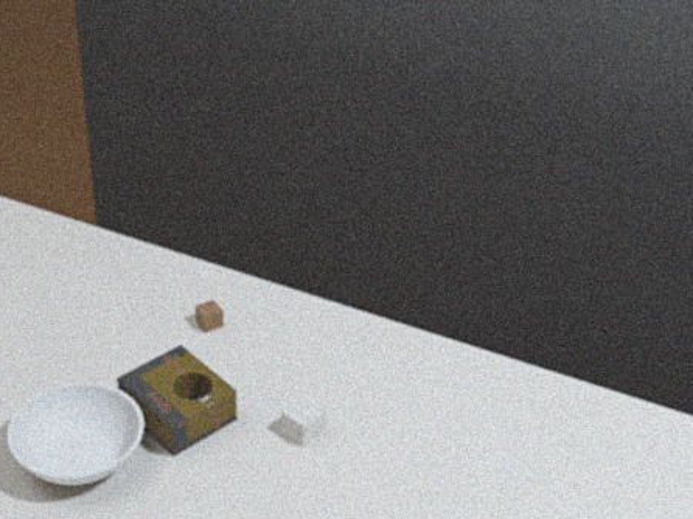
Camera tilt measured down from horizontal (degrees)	36
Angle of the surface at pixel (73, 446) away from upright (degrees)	90
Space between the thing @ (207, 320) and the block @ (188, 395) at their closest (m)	0.05
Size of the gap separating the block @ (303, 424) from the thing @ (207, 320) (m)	0.13
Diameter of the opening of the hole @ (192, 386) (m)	0.03
